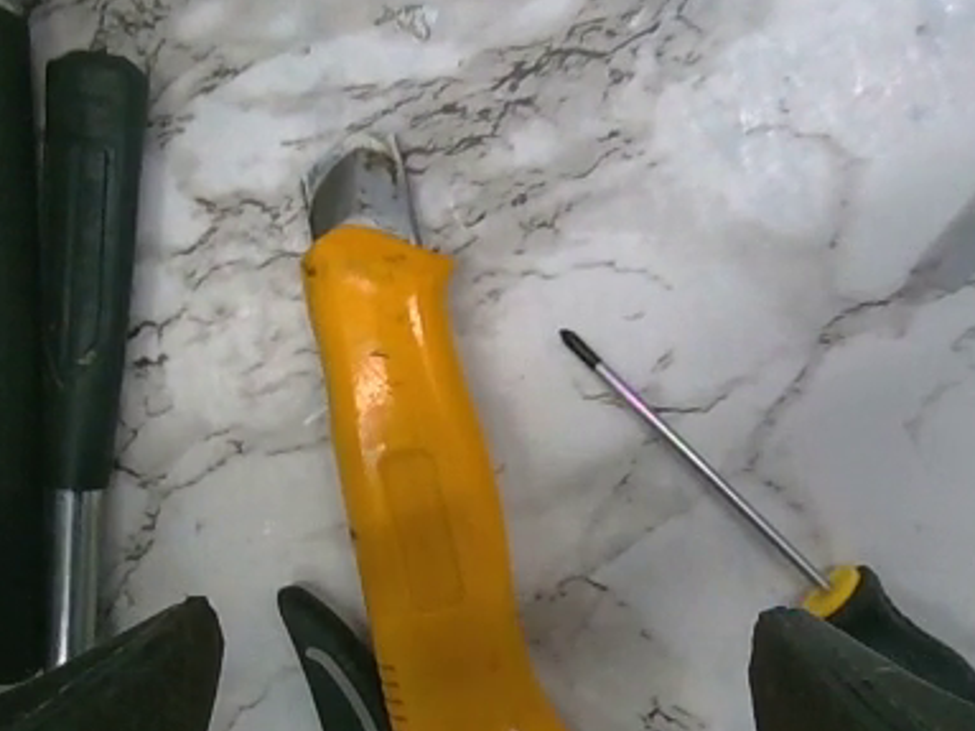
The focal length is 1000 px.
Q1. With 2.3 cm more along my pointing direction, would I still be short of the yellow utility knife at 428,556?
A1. yep

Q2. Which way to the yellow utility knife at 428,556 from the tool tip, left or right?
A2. left

